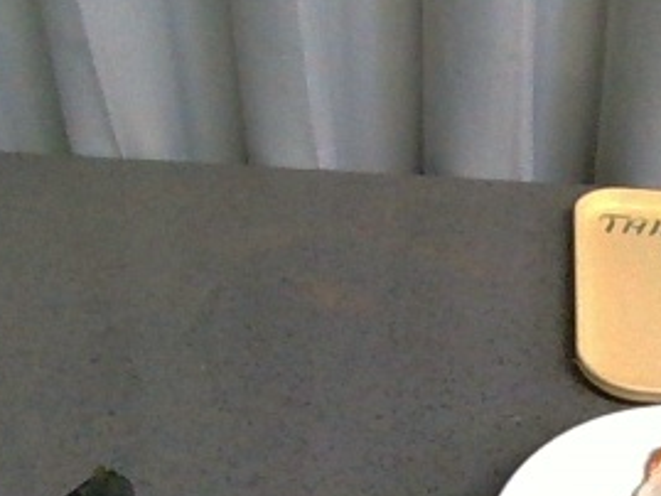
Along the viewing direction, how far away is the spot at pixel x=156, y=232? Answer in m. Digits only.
0.669
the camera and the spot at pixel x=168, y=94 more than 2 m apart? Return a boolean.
False
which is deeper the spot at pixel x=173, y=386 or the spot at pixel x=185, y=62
spot at pixel x=185, y=62
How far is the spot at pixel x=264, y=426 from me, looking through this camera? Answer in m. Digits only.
0.482
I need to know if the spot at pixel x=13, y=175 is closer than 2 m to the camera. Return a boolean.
True
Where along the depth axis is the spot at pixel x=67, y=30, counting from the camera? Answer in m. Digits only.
0.699
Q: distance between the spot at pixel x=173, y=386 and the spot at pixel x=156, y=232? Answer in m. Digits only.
0.179
